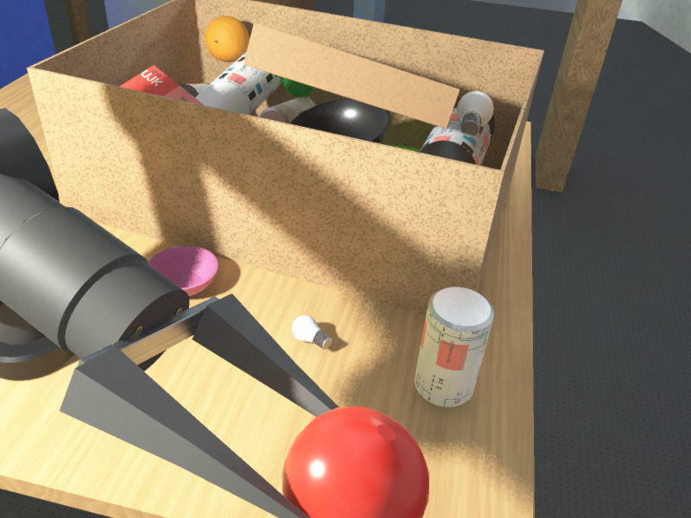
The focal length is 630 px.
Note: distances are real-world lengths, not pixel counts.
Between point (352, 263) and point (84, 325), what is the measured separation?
1.605 feet

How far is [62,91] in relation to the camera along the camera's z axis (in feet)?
2.613

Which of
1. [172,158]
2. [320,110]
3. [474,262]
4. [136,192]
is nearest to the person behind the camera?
[474,262]

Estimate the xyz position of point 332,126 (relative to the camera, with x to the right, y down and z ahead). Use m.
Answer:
(-0.020, -0.194, 0.928)

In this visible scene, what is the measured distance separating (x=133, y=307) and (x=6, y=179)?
0.388 ft

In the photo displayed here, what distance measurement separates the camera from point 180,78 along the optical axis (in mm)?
1120

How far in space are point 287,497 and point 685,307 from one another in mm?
2314

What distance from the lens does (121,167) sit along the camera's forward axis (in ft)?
2.748

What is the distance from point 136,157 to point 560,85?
228.8 centimetres

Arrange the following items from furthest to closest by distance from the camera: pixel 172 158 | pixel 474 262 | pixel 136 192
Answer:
pixel 136 192 > pixel 172 158 > pixel 474 262

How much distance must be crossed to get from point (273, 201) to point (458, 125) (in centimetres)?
30.5

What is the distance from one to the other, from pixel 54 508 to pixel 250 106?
1148 millimetres

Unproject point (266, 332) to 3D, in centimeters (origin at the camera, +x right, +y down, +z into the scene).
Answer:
(-4.9, 4.5, 39.0)

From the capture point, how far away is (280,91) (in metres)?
1.146

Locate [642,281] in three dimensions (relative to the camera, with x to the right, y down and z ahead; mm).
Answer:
(1108, 82, 2365)

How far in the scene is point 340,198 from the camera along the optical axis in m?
0.743

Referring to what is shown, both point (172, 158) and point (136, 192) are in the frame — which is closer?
point (172, 158)

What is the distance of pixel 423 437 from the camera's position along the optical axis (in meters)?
0.654

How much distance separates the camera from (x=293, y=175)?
74.8 centimetres

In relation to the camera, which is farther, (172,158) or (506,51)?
(506,51)

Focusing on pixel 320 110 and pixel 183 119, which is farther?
pixel 320 110

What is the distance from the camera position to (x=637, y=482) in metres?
1.681

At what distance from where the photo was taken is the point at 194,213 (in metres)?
0.839
